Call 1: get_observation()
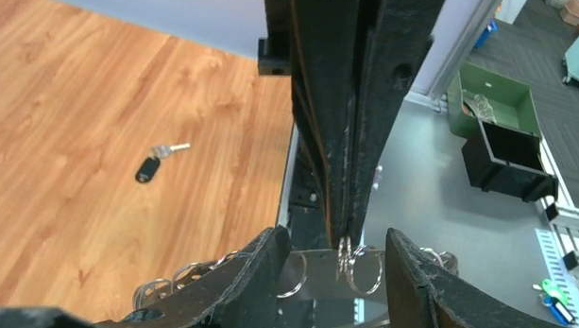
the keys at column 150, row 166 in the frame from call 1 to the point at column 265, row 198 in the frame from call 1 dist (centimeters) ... 16.6
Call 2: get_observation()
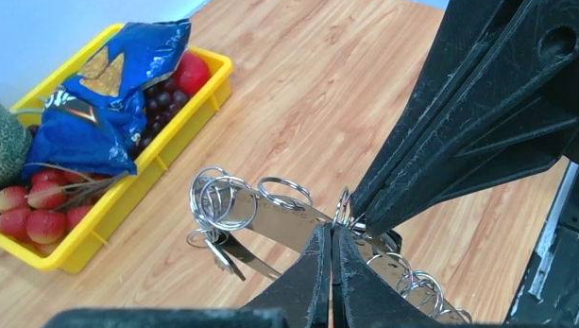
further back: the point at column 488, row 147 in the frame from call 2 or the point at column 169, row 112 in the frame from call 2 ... point at column 169, row 112 in the frame from call 2
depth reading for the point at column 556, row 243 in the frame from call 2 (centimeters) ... 45.4
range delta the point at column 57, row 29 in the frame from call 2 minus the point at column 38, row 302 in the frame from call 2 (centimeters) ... 15.6
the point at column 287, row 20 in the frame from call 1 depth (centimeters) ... 16.1
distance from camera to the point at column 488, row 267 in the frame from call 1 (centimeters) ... 61.2
